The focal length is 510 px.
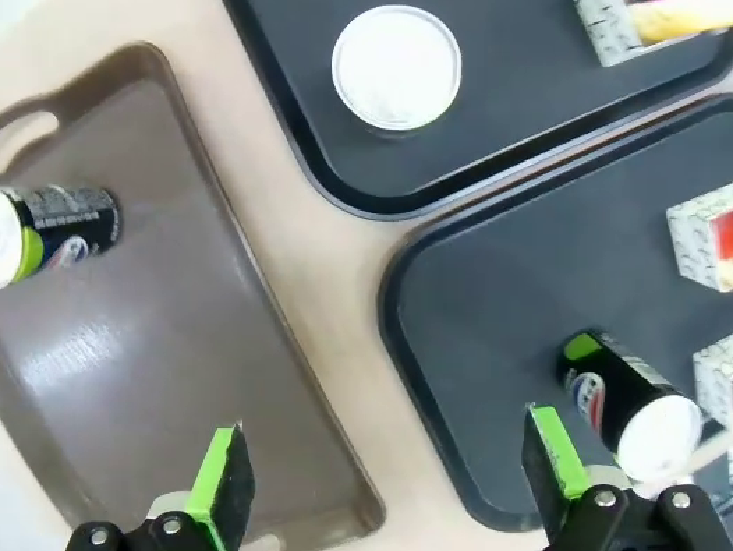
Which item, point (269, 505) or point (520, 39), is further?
point (269, 505)

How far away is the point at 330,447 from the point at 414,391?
7.7 cm

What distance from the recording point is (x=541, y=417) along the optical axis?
0.127m

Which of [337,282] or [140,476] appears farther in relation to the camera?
[140,476]

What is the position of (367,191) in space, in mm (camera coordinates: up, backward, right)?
(53, -315, 0)

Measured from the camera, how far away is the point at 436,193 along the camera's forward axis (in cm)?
31.4

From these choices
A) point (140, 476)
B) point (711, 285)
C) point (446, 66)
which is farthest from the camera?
point (140, 476)

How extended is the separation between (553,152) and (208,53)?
0.236 meters

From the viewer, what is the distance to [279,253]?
328mm

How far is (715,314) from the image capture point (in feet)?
1.074

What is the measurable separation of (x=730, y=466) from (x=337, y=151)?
0.647 m

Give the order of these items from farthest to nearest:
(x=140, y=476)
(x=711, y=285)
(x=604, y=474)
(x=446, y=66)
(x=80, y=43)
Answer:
(x=140, y=476), (x=80, y=43), (x=711, y=285), (x=446, y=66), (x=604, y=474)

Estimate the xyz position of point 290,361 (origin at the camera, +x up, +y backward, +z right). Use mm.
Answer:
(-59, -343, -52)

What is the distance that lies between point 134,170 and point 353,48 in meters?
0.202

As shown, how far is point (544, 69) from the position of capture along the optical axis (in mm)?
293

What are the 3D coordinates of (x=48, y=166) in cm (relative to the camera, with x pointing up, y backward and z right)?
(8.0, -31.7, -23.6)

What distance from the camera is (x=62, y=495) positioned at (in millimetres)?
369

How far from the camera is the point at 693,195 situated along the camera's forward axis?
30.8 centimetres

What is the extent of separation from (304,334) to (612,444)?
0.680 feet

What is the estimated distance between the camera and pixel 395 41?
18.4cm

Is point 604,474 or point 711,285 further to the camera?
point 711,285

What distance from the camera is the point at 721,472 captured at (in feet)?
1.698

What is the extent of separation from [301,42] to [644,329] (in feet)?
1.020
